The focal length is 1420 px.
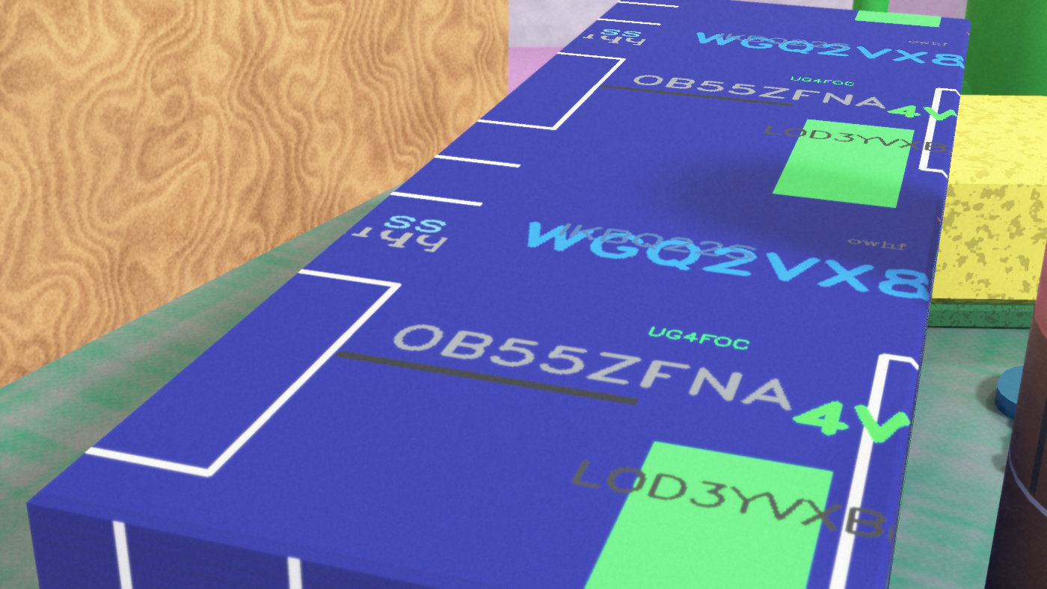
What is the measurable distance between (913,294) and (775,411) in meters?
0.035

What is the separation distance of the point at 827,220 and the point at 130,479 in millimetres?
98

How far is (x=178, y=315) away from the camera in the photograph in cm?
33.1

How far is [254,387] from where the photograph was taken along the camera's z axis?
0.141 meters

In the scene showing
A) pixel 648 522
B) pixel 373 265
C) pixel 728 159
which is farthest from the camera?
pixel 728 159

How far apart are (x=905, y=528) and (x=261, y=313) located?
0.143 metres

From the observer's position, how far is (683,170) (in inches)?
7.95

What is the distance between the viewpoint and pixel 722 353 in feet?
0.490

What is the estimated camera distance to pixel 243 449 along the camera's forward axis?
0.428 feet

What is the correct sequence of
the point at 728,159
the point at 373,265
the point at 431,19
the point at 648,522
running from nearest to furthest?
the point at 648,522
the point at 373,265
the point at 728,159
the point at 431,19

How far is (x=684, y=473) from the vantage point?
0.128 m

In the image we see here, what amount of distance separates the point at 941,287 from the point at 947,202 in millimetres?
21

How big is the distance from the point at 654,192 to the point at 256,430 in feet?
0.258

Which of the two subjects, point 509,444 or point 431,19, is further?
point 431,19

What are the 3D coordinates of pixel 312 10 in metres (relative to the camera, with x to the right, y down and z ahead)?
(-0.086, -0.115, 0.578)

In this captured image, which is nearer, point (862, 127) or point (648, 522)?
point (648, 522)

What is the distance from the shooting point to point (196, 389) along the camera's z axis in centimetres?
14.1

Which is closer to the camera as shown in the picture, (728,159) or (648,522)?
(648,522)

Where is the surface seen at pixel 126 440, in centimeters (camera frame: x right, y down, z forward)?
(-3.7, 1.4, 13.2)

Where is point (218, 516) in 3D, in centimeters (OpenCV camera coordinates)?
(-2.6, 1.9, 12.0)

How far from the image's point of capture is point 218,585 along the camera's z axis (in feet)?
0.394

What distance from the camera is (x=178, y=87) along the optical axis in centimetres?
51.9

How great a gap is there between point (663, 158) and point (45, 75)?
316 millimetres
